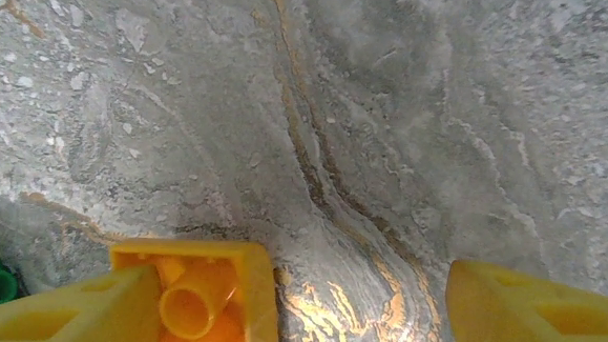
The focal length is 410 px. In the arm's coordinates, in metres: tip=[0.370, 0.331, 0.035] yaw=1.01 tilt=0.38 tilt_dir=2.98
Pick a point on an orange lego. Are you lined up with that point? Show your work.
Orange lego: at (218, 314)
Where the gripper would land: (313, 257)
Gap right in the picture ≈ -0.018 m
Gap up in the picture ≈ -0.005 m
Picture right, in the arm's axes = (cos(yaw), sin(yaw)) = (cos(1.01), sin(1.01)) = (0.532, 0.847)
Picture up, in the arm's axes = (-sin(yaw), cos(yaw)) = (-0.847, 0.532)
Move = gap right × picture right + gap up × picture up = -0.018 × (0.532, 0.847) + (-0.005) × (-0.847, 0.532) = (-0.005, -0.018) m
Goal = tip + move = (0.370, 0.331) + (-0.005, -0.018) = (0.365, 0.313) m
Distance to move = √((-0.005)² + (-0.018)²) = 0.019 m
Lined up (within 0.02 m)? 0.019 < 0.02, so yes
